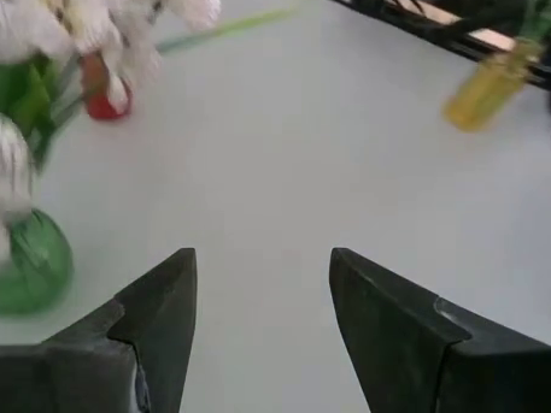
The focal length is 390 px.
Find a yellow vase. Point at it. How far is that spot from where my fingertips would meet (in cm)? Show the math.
Where the fingertips would meet: pixel (264, 268), depth ≈ 11.0 cm
Yellow vase: pixel (496, 82), depth ≈ 52.0 cm
Ahead = object depth − fingertip depth = 52.0 − 11.0 = 41.0 cm
Right of the fingertips ≈ 35.0 cm
Down from the fingertips ≈ -17.7 cm
Distance = √(ahead² + right² + down²) = √(41.0² + 35.0² + (-17.7)²) = 56.7 cm
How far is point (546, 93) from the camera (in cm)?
69.2
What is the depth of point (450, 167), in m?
0.517
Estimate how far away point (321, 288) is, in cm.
37.2
